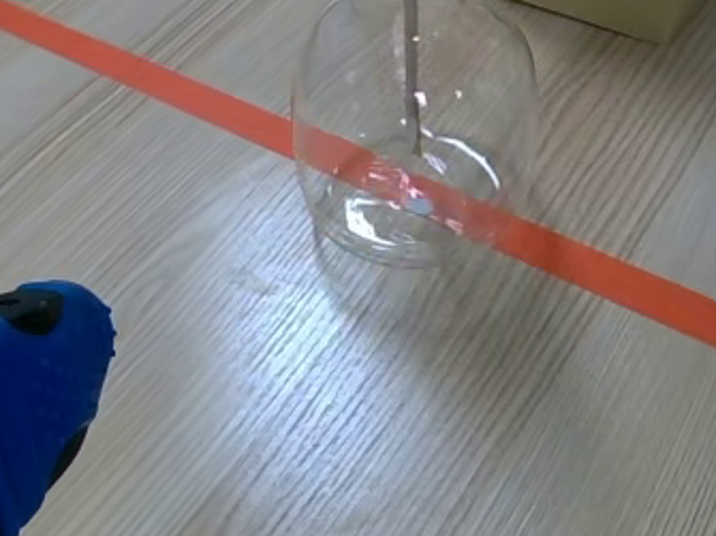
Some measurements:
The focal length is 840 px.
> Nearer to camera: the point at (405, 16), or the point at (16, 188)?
The point at (405, 16).
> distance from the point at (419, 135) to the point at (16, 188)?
19.9 cm.
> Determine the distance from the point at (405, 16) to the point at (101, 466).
18.5 cm.
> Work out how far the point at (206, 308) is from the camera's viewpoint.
33.2 cm.
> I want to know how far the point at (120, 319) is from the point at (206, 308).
3.4 cm.
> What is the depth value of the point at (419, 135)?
28.6 cm.
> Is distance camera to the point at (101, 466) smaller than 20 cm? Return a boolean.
False
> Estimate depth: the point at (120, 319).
33.2 cm.
